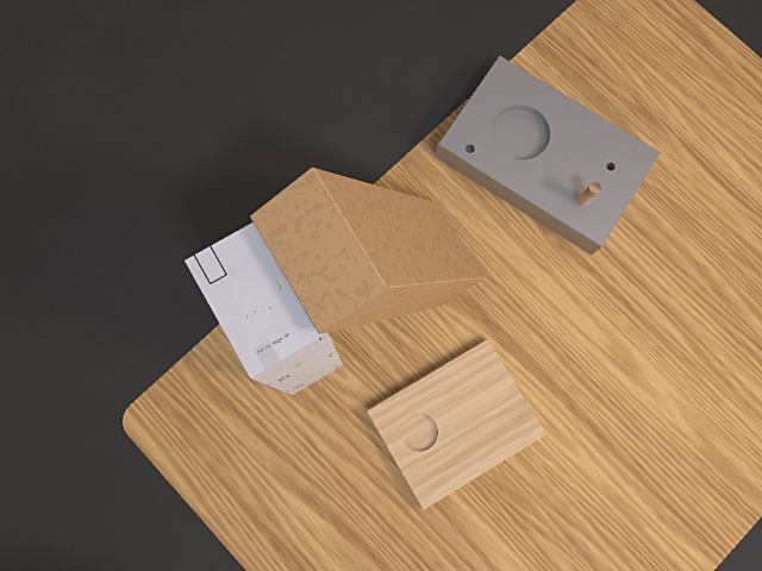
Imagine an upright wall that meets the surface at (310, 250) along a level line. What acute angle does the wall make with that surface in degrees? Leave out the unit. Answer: 65
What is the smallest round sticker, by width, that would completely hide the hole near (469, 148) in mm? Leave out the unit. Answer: 5
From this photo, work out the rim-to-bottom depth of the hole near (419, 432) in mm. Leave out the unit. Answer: 3
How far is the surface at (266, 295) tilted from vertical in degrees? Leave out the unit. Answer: 90
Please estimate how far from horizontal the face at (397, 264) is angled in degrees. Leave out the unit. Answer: 65
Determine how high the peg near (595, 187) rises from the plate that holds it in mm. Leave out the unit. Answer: 22
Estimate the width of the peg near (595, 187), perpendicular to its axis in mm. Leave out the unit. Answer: 6
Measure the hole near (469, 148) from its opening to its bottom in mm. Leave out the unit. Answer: 6
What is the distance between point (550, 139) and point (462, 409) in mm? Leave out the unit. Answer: 154
